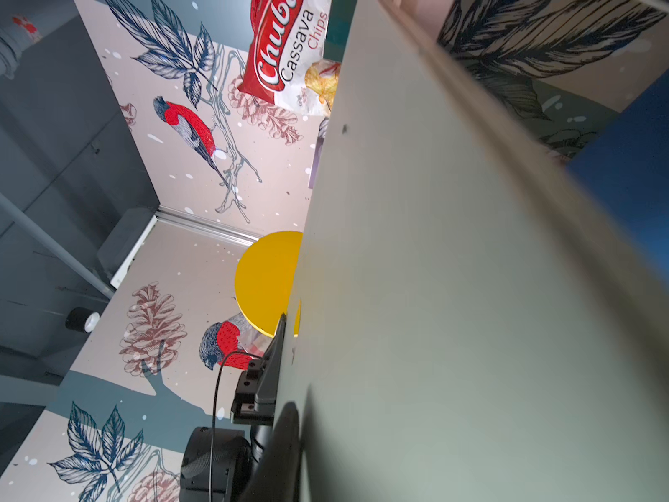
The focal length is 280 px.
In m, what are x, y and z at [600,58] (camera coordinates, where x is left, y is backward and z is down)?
(-0.396, -0.428, -0.268)

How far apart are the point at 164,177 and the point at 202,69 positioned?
363 millimetres

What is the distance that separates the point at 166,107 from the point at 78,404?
26.90 inches

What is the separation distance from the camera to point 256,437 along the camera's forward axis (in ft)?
1.051

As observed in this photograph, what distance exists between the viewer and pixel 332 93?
392mm

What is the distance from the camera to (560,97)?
47.7 centimetres

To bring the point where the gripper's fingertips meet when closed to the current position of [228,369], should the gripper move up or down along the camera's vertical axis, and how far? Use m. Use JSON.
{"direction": "down", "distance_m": 0.250}

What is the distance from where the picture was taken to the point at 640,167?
27.4cm

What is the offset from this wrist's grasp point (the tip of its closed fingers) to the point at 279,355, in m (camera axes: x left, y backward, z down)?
(0.056, -0.204, 0.054)

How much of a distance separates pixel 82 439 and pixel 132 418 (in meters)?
0.101

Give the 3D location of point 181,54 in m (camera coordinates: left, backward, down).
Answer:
(0.289, -0.518, -0.346)

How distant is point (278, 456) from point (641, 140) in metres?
0.402

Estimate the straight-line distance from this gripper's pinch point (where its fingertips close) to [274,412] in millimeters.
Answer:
236

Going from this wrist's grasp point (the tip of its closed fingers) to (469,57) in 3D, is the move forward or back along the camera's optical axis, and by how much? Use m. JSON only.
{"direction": "forward", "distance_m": 0.366}

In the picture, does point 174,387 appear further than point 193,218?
No

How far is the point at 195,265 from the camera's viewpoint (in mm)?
860

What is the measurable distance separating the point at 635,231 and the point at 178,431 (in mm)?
881

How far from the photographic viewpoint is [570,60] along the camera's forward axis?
0.439 m

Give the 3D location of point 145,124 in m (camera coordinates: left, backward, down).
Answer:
(0.452, -0.653, -0.281)

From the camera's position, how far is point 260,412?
0.285 metres

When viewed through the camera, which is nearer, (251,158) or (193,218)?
(251,158)

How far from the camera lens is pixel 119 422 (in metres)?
0.657

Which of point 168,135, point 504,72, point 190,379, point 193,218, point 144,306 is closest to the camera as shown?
point 504,72

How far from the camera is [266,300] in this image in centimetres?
47.0

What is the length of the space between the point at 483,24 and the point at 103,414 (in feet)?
3.468

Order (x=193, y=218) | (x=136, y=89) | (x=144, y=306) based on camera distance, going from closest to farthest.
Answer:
(x=136, y=89) → (x=144, y=306) → (x=193, y=218)

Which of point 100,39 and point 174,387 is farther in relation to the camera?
point 174,387
